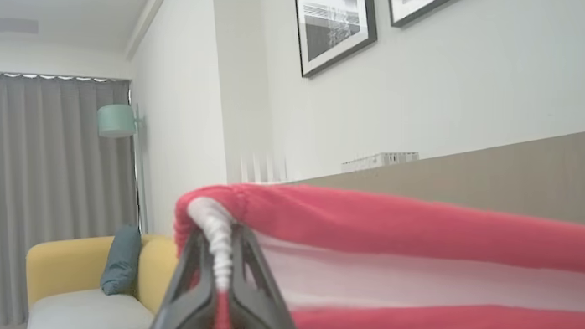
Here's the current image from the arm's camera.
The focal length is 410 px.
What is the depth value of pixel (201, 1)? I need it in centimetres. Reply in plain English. Relative to the camera, pixel (201, 1) sits at a depth of 222 cm.
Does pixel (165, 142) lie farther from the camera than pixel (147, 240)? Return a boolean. true
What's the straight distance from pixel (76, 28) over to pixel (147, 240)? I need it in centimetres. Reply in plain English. Straight-line distance, pixel (76, 28) to pixel (147, 240): 208 cm.
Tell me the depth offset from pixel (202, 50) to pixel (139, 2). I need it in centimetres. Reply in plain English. With pixel (202, 50) set to zero depth, pixel (139, 2) sits at 80 cm.
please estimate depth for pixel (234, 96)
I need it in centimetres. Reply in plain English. From the viewpoint of this photo, pixel (234, 96) is 206 cm away.
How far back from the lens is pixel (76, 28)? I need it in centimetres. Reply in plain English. The estimated depth of pixel (76, 28) from the camera is 325 cm.
